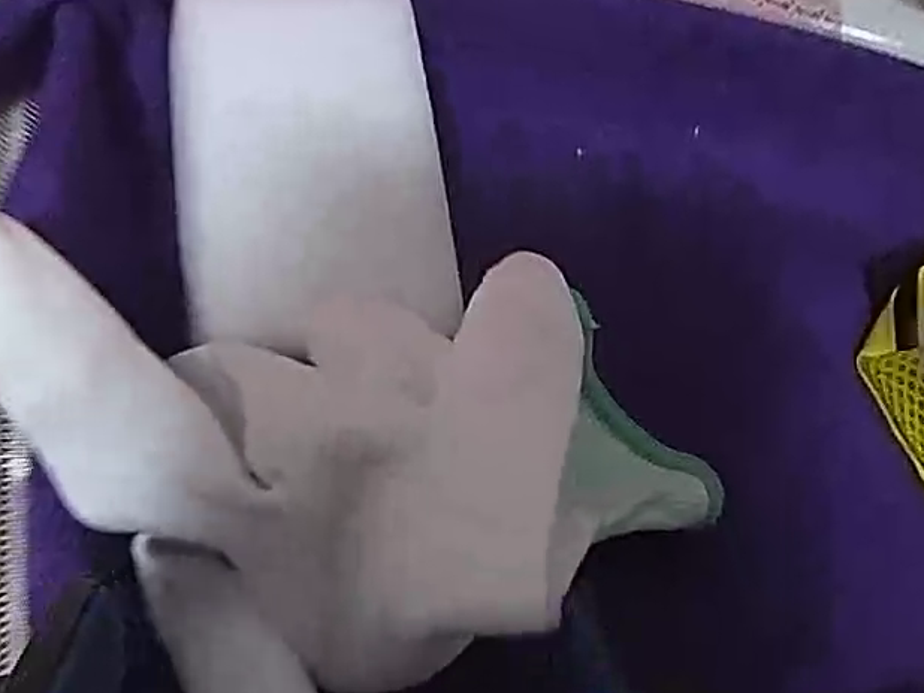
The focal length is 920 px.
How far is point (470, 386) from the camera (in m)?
0.139
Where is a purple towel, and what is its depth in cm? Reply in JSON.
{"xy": [727, 256], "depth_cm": 23.7}
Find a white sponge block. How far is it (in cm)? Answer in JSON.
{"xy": [305, 145], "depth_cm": 16.9}
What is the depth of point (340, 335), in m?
0.148
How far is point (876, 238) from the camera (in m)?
0.257
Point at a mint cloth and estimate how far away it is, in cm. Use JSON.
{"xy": [639, 477], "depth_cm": 17.8}
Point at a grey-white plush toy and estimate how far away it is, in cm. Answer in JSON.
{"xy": [328, 462], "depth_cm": 13.2}
